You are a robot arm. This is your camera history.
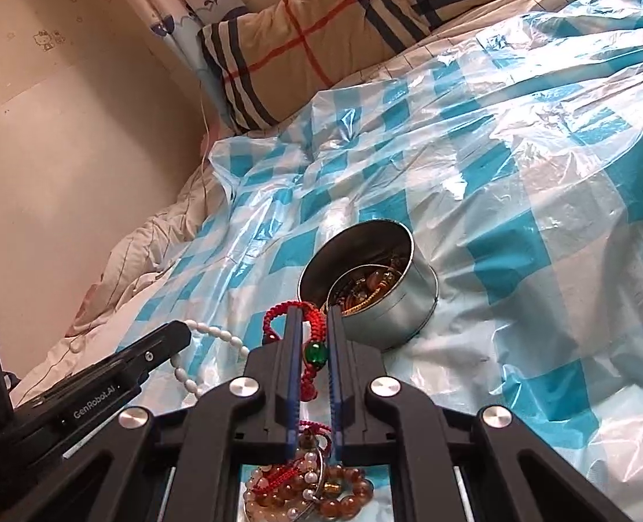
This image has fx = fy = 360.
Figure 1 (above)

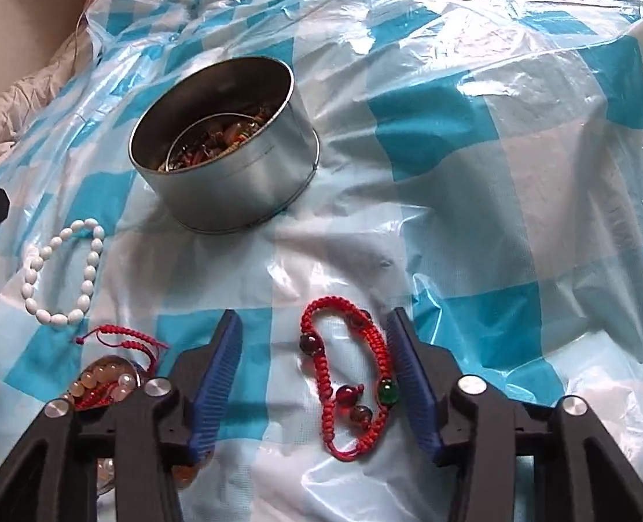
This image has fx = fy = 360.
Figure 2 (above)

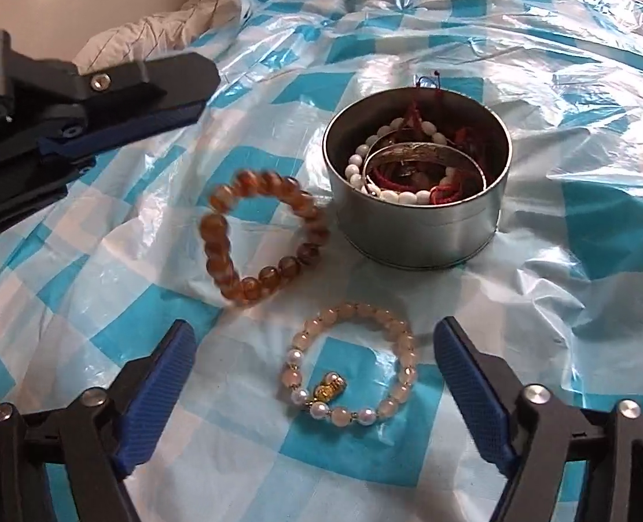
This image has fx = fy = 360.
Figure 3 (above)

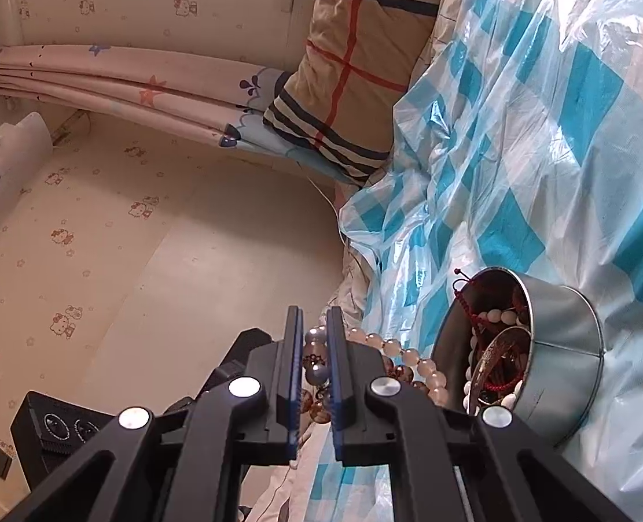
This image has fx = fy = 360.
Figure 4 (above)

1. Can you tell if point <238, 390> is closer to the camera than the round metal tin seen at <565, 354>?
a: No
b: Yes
b: Yes
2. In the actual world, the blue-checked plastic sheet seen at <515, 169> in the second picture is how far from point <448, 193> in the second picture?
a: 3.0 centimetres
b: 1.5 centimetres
a: 3.0 centimetres
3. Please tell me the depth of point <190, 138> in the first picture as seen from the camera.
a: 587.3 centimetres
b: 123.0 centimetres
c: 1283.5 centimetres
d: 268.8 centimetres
b: 123.0 centimetres
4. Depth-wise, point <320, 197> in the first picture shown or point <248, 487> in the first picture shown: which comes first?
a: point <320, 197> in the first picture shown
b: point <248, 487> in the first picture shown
b: point <248, 487> in the first picture shown
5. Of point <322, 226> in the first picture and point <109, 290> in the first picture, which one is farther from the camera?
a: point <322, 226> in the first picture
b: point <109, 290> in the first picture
b: point <109, 290> in the first picture
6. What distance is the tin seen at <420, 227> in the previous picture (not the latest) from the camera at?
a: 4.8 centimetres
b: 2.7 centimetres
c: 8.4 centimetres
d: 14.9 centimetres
d: 14.9 centimetres
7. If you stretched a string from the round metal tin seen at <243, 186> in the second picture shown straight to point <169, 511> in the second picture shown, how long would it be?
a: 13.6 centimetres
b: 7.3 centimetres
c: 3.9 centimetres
a: 13.6 centimetres
